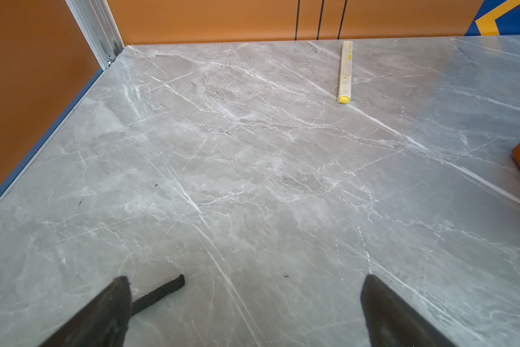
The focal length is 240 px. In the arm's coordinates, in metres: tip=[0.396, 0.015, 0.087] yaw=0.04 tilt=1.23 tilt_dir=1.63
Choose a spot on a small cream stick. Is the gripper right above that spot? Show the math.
Small cream stick: at (344, 70)
Spot straight below the gripper: (251, 328)
Gap right in the image ≈ 0.124 m
Gap up in the image ≈ 0.249 m
Image right, in the arm's axes = (cos(yaw), sin(yaw)) = (cos(0.04), sin(0.04)) = (0.999, 0.040)
Image up, in the arm's axes = (-sin(yaw), cos(yaw)) = (-0.040, 0.999)
Move = gap right × image right + gap up × image up = 0.124 × (0.999, 0.040) + 0.249 × (-0.040, 0.999) = (0.114, 0.254) m
Target = tip + move = (0.396, 0.015) + (0.114, 0.254) = (0.510, 0.269) m
Distance to move = √(0.114² + 0.254²) = 0.278 m
Lined up (within 0.02 m)? 0.278 ≥ 0.02, so no
